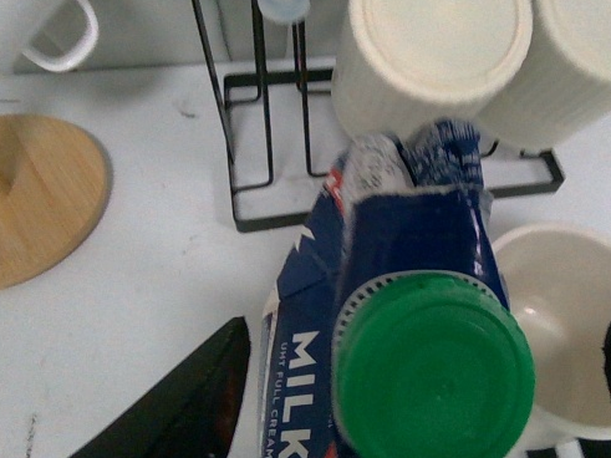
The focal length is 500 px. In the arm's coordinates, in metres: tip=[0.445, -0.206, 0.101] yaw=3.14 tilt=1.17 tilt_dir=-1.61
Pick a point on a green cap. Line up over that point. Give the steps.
Green cap: pixel (436, 377)
Where the gripper would land: (415, 323)
Error right in the image ≈ -0.003 m
Error up in the image ≈ -0.020 m
Image right, in the arm's axes = (cos(yaw), sin(yaw)) = (cos(3.14), sin(3.14)) = (-1.000, 0.002)
Image up, in the arm's axes = (-sin(yaw), cos(yaw)) = (-0.002, -1.000)
Move = error right * image right + error up * image up = -0.003 * (-1.000, 0.002) + (-0.020) * (-0.002, -1.000) = (0.003, 0.020) m
Goal = tip + move = (0.445, -0.206) + (0.003, 0.020) = (0.448, -0.186) m
Length of the move = sqrt(0.003^2 + 0.020^2) = 0.02022 m
Already lined up (within 0.02 m)? 0.02022 >= 0.02, so no
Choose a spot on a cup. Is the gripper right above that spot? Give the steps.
Cup: pixel (583, 304)
Where the gripper would land: (415, 323)
Error right in the image ≈ 0.118 m
Error up in the image ≈ 0.077 m
Image right, in the arm's axes = (cos(yaw), sin(yaw)) = (cos(3.14), sin(3.14)) = (-1.000, 0.002)
Image up, in the arm's axes = (-sin(yaw), cos(yaw)) = (-0.002, -1.000)
Move = error right * image right + error up * image up = 0.118 * (-1.000, 0.002) + 0.077 * (-0.002, -1.000) = (-0.118, -0.077) m
Goal = tip + move = (0.445, -0.206) + (-0.118, -0.077) = (0.327, -0.283) m
Length of the move = sqrt((-0.118)^2 + (-0.077)^2) = 0.141 m
Lined up (within 0.02 m)? 0.141 >= 0.02, so no
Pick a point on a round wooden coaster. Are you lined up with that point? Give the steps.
Round wooden coaster: pixel (31, 197)
Where the gripper would land: (415, 323)
Error right in the image ≈ -0.194 m
Error up in the image ≈ 0.140 m
Image right, in the arm's axes = (cos(yaw), sin(yaw)) = (cos(3.14), sin(3.14)) = (-1.000, 0.002)
Image up, in the arm's axes = (-sin(yaw), cos(yaw)) = (-0.002, -1.000)
Move = error right * image right + error up * image up = -0.194 * (-1.000, 0.002) + 0.140 * (-0.002, -1.000) = (0.194, -0.140) m
Goal = tip + move = (0.445, -0.206) + (0.194, -0.140) = (0.639, -0.346) m
Length of the move = sqrt(0.194^2 + (-0.140)^2) = 0.239 m
Lined up (within 0.02 m)? 0.239 >= 0.02, so no
